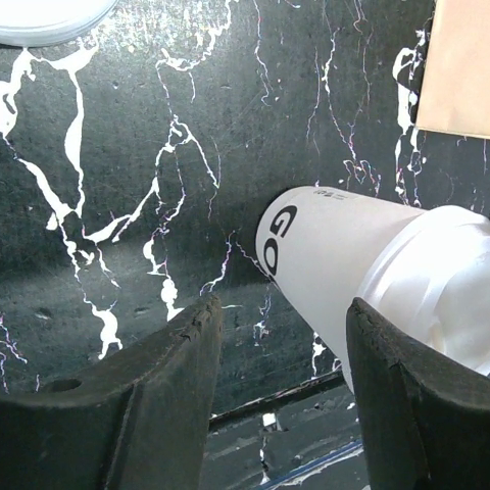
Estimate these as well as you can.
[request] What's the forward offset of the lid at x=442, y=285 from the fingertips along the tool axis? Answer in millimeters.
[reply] 6 millimeters
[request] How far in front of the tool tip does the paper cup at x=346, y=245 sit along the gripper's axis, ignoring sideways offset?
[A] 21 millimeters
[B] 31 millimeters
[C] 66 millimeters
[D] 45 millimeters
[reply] B
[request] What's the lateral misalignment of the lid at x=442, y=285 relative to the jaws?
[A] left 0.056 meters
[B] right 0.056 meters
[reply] B
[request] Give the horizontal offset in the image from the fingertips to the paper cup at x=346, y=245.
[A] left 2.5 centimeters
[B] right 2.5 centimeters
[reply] B
